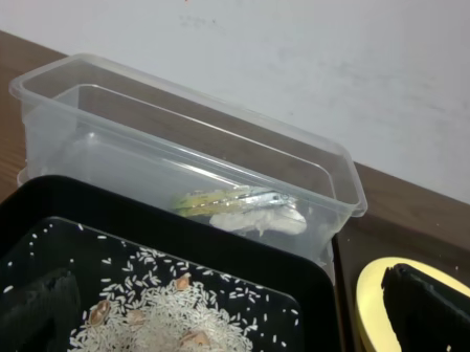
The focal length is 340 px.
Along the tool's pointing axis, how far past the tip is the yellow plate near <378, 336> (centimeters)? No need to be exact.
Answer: 13
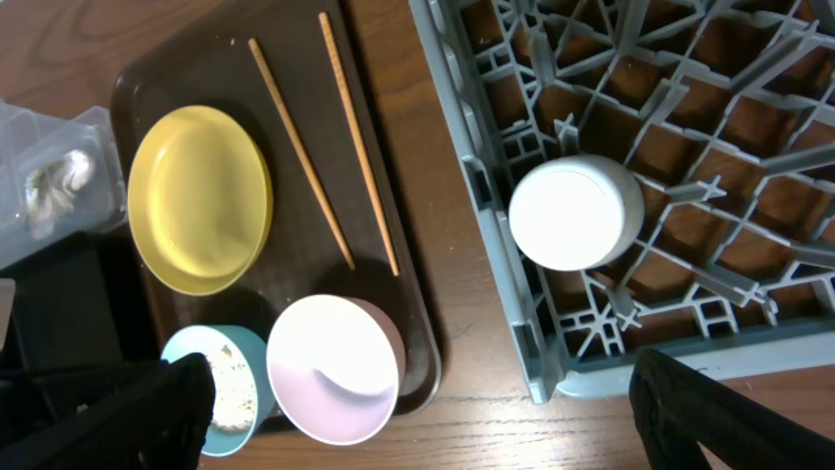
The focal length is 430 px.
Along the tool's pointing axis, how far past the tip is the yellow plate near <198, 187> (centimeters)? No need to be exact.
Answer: 34
